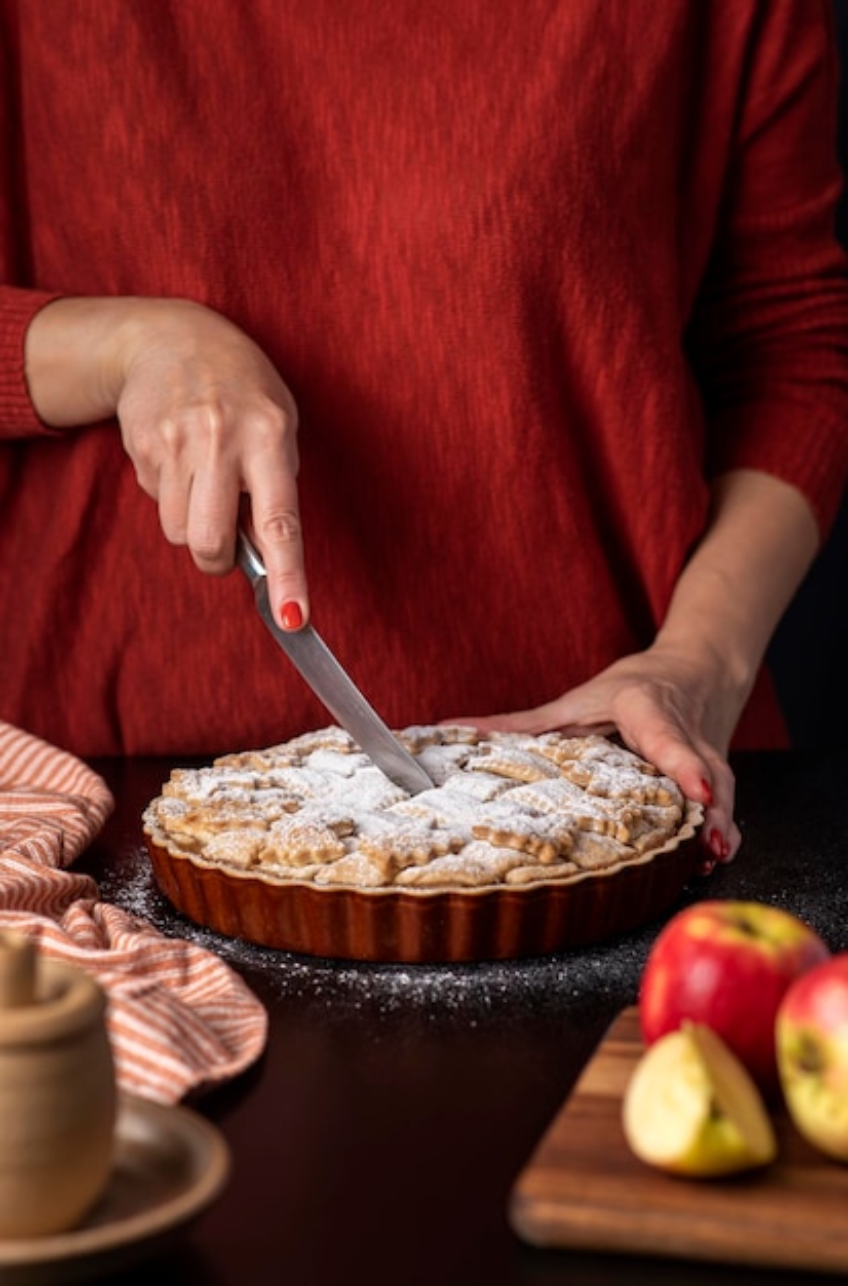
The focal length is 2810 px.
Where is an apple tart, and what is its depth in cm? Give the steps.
Position in the image: (419, 845)
Edge pixels: (152, 849), (695, 828)
Size in the image = sqrt((695 - 152)**2 + (849 - 828)**2) = 543 px
True size ~ 26.6 cm
Depth = focal length * true size / size in the image = 2810 * 26.6 / 543 = 137.7 cm
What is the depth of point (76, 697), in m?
1.790
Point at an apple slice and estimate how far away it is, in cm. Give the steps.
Position in the image: (697, 1108)
Edge pixels: (645, 1050), (748, 1167)
Size in the image = sqrt((748 - 645)**2 + (1167 - 1050)**2) = 156 px
True size ~ 5.7 cm
Depth = focal length * true size / size in the image = 2810 * 5.7 / 156 = 102.7 cm
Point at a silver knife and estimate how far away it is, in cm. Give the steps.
Position in the image: (333, 685)
Edge pixels: (239, 533), (417, 791)
Size in the image = sqrt((417 - 239)**2 + (791 - 533)**2) = 313 px
True size ~ 16.4 cm
Depth = focal length * true size / size in the image = 2810 * 16.4 / 313 = 147.2 cm
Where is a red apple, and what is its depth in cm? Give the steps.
Position in the image: (727, 976)
Edge pixels: (641, 1024), (814, 929)
Size in the image = sqrt((814 - 641)**2 + (1024 - 929)**2) = 197 px
True size ~ 7.8 cm
Depth = focal length * true size / size in the image = 2810 * 7.8 / 197 = 111.3 cm
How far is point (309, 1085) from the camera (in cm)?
116.7
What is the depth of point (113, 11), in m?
1.686
